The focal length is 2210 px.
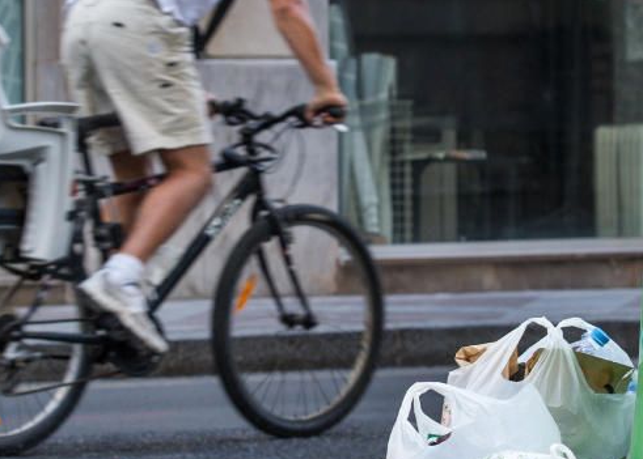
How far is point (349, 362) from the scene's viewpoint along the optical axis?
743 centimetres

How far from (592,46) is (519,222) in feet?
3.80

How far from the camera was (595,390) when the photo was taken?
466 centimetres

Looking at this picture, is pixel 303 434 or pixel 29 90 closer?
pixel 303 434

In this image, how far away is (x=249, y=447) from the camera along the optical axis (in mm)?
7099

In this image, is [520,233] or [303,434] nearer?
[303,434]

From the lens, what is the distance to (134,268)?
21.8 feet

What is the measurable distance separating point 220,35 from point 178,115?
15.5 feet

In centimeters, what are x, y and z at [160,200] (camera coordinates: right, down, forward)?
(-49, -9, 671)

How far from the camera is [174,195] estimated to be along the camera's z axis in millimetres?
6716

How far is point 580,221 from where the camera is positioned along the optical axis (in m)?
12.8

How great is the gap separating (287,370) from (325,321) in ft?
0.68

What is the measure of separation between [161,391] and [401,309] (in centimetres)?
239

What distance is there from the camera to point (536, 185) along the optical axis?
12804 mm

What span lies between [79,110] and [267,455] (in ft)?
4.03

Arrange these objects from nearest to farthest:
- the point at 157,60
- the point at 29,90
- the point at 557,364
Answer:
the point at 557,364
the point at 157,60
the point at 29,90

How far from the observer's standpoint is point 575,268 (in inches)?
484

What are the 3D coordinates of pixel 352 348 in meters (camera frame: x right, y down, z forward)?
(0.11, 0.40, 7.42)

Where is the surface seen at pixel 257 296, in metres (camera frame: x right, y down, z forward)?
(-0.21, 0.22, 7.19)

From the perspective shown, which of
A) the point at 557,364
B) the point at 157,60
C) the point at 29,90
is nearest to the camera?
the point at 557,364

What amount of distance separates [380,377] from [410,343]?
0.64 meters

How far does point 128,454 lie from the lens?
699cm
